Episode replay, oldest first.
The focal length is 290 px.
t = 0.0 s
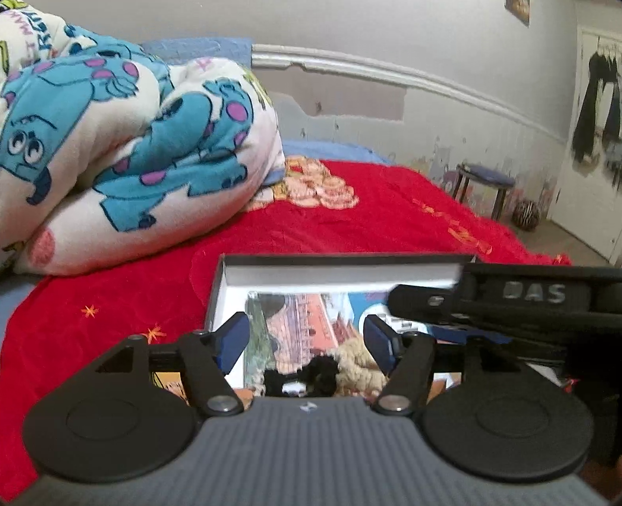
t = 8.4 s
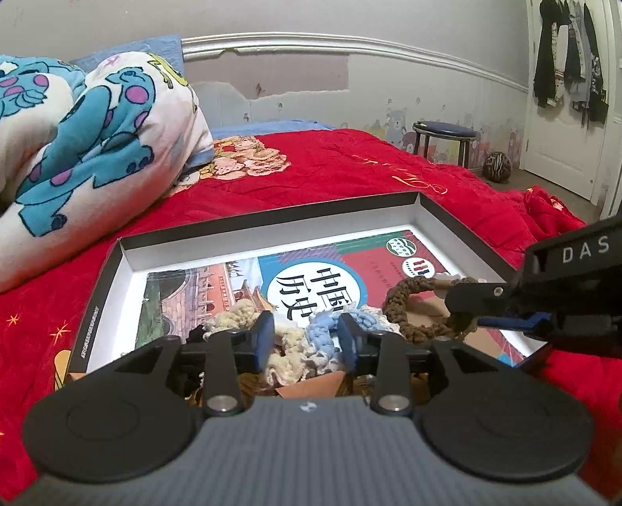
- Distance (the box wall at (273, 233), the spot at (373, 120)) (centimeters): 130.1
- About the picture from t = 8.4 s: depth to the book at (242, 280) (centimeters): 24.4
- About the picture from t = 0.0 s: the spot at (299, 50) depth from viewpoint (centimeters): 97.4
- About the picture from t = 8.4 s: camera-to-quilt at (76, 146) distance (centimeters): 26.3
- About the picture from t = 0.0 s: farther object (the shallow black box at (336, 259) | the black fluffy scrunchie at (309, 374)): shallow black box
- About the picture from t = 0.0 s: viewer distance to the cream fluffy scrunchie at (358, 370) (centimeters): 21.1
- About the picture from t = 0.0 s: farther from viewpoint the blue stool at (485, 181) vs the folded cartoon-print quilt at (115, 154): blue stool
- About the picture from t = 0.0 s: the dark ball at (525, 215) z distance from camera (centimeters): 179.8
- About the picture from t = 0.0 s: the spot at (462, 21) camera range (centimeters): 104.7
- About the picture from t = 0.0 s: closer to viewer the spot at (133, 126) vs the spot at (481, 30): spot at (133, 126)
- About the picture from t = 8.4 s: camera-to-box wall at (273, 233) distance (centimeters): 28.1
